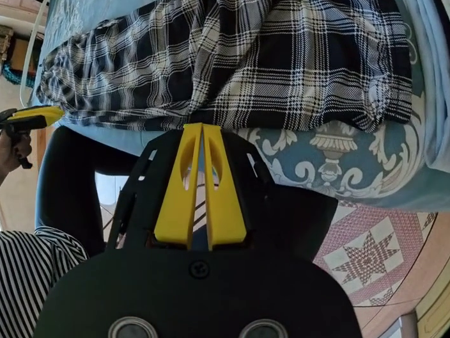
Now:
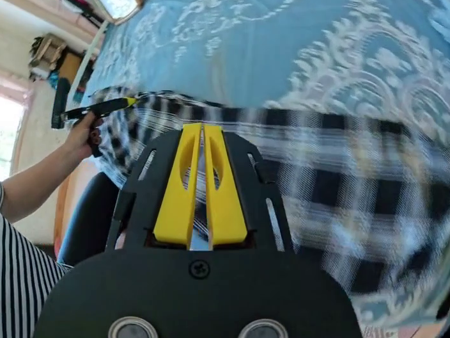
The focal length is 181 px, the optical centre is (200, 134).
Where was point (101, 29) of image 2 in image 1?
[44, 2]
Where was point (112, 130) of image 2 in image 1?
[62, 81]
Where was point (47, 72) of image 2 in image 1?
[0, 65]
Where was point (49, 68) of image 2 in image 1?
[1, 59]
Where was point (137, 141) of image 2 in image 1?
[82, 79]
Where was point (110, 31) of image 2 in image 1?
[54, 0]
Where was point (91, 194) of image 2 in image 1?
[51, 147]
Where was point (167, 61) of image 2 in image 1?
out of view
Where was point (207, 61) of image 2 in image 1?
out of view
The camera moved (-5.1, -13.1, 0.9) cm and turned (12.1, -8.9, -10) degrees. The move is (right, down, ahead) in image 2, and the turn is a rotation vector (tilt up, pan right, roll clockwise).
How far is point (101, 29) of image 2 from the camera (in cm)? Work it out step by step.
Match in image 1: (44, 2)
Lens distortion: too large to triangulate
Depth by eye ≈ 119.1 cm
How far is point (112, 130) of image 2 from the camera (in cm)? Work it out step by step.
Match in image 1: (62, 81)
Lens distortion: too large to triangulate
Depth by eye ≈ 63.2 cm
